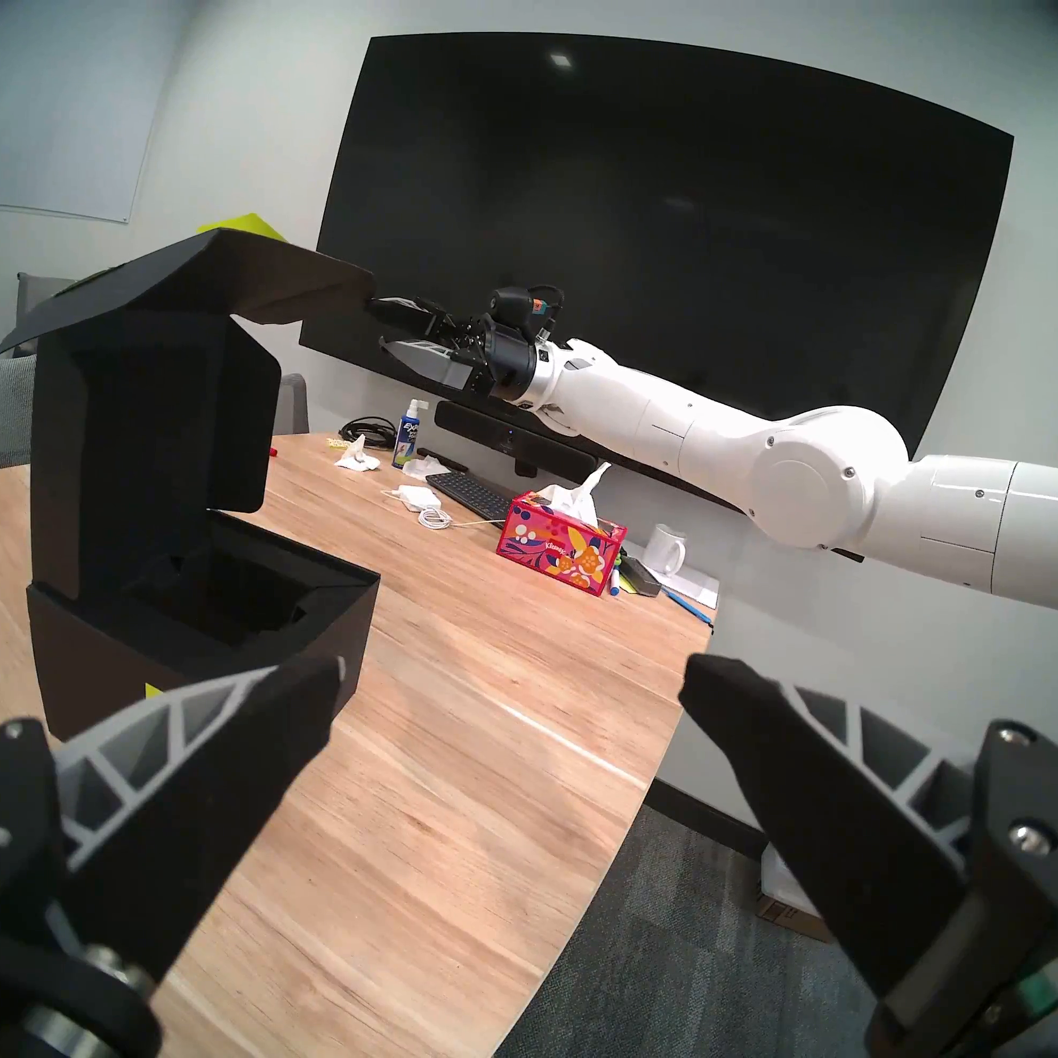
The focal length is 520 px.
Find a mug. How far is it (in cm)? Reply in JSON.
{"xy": [666, 548], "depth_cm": 120.0}
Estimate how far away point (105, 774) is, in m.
0.061
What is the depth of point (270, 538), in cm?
52.8
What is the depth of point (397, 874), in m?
0.393
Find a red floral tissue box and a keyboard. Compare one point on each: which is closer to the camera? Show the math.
Red floral tissue box: pixel (543, 538), depth: about 101.3 cm
Keyboard: pixel (466, 490), depth: about 135.4 cm
Compare the depths: 101.3 < 135.4
Closer: red floral tissue box
